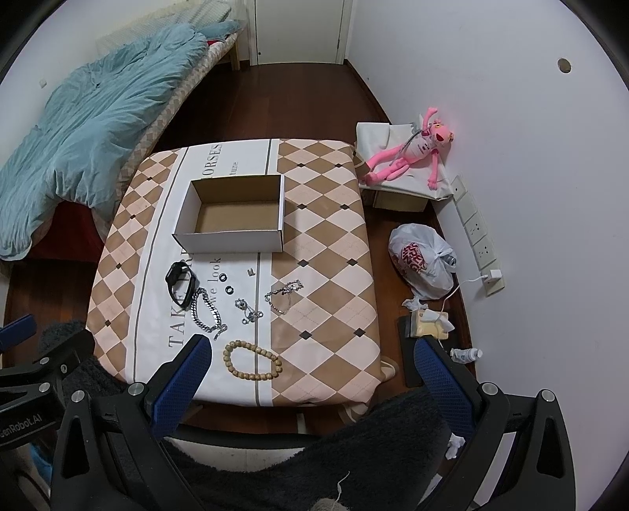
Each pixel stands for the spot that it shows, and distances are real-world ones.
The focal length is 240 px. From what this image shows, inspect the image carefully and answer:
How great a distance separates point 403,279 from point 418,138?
57.0cm

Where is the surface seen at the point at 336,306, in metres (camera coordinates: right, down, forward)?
(0.038, 0.062, 0.386)

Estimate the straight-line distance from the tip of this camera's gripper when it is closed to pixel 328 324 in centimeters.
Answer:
25.1

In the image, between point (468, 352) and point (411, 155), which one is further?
point (411, 155)

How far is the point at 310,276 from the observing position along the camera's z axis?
1.328 feet

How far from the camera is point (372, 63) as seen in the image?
1.249 metres

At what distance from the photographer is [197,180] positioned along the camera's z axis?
1.291 feet

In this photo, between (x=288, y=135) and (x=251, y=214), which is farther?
(x=288, y=135)

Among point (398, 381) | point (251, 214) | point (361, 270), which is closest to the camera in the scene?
point (361, 270)

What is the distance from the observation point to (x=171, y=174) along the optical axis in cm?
49.0

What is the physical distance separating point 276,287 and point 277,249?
0.217 feet

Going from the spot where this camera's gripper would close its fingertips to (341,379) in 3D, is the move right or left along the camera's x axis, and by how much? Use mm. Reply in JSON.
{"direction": "right", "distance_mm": 43}

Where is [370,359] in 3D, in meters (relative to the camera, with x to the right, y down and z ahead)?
(0.090, 0.144, 0.353)

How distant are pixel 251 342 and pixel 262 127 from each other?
1.320 meters

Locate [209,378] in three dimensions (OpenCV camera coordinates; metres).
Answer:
(-0.161, 0.172, 0.325)

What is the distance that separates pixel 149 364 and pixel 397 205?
0.954 meters

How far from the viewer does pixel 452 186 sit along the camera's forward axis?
0.791 meters

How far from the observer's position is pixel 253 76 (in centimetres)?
162.2

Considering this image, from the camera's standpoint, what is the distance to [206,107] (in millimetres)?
1362

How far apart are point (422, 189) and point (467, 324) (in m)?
0.548

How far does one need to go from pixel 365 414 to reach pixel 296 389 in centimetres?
13.6

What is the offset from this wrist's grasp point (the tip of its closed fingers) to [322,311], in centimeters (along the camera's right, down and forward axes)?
(1.5, 3.2, 25.3)

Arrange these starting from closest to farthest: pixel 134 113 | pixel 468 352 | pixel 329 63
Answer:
pixel 134 113 < pixel 468 352 < pixel 329 63

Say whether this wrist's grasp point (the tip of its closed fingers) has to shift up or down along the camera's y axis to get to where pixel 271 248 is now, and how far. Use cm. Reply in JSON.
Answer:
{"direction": "up", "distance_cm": 6.9}

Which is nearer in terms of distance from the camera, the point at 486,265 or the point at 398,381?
the point at 486,265

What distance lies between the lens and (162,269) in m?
0.391

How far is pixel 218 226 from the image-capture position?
432 millimetres
